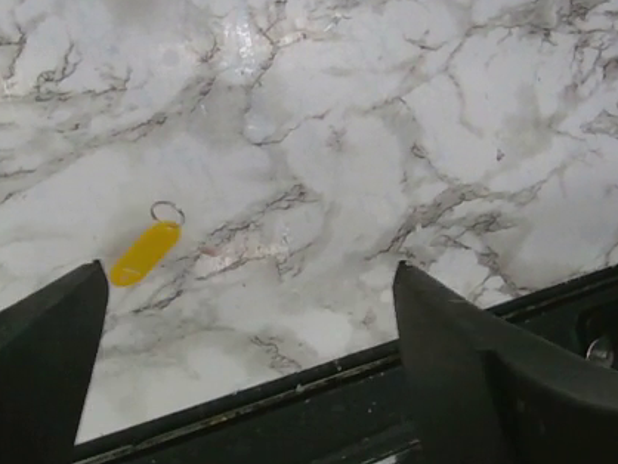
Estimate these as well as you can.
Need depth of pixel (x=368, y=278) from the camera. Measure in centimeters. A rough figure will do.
Around 39 centimeters
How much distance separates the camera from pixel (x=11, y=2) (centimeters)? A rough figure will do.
Around 28 centimeters
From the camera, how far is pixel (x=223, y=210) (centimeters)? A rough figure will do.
Around 34 centimeters
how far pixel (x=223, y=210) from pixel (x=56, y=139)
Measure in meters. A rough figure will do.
Around 0.10 meters
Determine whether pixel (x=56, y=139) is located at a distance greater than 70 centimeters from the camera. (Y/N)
N
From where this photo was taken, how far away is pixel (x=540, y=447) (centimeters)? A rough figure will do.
Around 7 centimeters
